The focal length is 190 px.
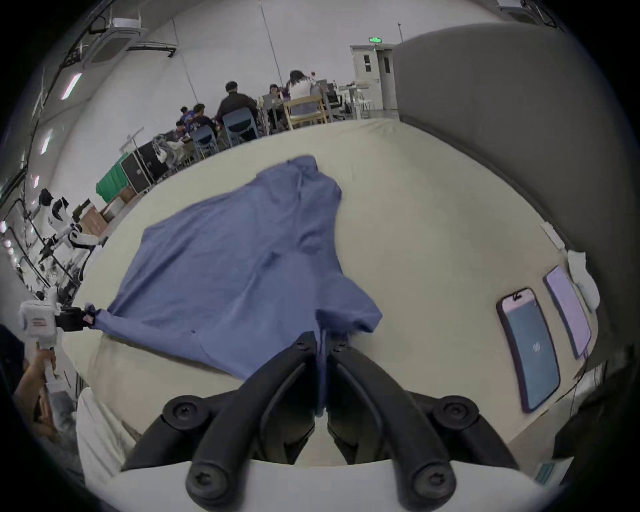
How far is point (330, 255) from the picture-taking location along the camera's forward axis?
10.74 inches

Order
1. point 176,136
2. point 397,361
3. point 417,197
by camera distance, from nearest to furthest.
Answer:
point 397,361 < point 417,197 < point 176,136

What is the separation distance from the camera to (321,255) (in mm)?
272

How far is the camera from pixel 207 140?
2587mm

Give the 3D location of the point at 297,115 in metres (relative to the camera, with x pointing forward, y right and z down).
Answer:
(2.233, -0.320, -2.034)

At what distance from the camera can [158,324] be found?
191 mm

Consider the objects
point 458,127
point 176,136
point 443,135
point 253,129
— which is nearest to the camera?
point 458,127

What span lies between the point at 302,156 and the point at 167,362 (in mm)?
557

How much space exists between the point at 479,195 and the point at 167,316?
0.627 metres

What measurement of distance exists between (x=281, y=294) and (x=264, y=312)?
0.084 feet

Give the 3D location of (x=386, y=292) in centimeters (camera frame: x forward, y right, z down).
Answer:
(22.4, 8.3, 4.4)

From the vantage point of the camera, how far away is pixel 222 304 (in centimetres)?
20.7

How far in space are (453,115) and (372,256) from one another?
0.707 metres

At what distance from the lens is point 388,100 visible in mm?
4407

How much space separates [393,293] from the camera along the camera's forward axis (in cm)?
22.0

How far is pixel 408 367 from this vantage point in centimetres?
15.8

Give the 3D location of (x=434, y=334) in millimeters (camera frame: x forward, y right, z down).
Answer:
(174, 127, 86)

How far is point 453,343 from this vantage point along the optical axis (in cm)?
16.1

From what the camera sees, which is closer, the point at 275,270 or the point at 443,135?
the point at 275,270

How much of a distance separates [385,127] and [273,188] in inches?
29.83

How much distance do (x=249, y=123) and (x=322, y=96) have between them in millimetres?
1169

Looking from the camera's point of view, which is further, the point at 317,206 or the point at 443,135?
the point at 443,135

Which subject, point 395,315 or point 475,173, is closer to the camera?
point 395,315
